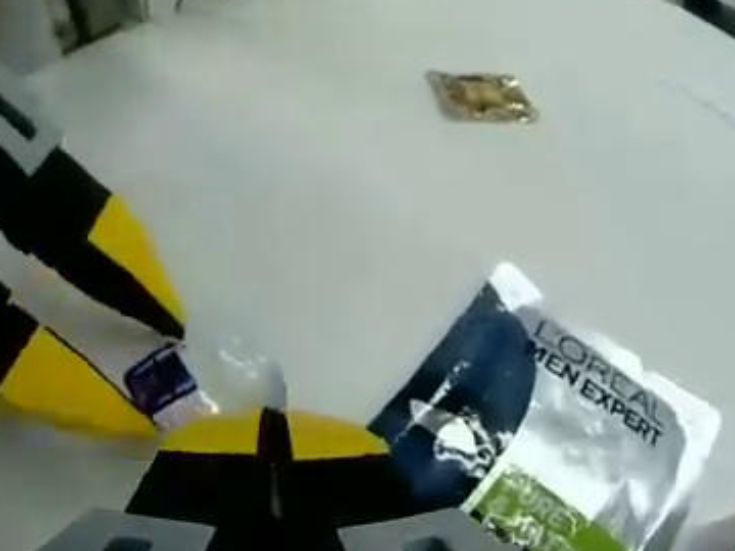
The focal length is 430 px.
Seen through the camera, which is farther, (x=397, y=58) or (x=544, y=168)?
(x=397, y=58)

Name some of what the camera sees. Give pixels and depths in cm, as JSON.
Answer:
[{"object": "sachet", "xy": [192, 382], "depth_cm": 13.1}]

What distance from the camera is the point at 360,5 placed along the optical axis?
0.378 m

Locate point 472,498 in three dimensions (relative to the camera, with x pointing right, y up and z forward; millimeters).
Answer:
(33, -65, 113)

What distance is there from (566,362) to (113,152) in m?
0.249

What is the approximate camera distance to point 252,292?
0.517 feet

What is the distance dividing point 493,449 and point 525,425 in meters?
0.014

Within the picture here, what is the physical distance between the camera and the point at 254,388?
13.4 centimetres

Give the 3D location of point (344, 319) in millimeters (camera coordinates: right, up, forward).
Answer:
(-8, -16, 153)

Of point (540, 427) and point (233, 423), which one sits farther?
point (540, 427)

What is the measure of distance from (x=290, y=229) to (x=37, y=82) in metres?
0.320

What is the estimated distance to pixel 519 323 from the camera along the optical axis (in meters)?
0.152

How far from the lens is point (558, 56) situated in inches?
12.52

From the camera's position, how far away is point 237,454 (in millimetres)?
85

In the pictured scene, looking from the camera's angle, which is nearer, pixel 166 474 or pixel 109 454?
pixel 166 474

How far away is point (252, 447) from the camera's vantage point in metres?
0.088

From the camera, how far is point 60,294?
0.148m

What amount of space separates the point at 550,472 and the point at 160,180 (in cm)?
21.1
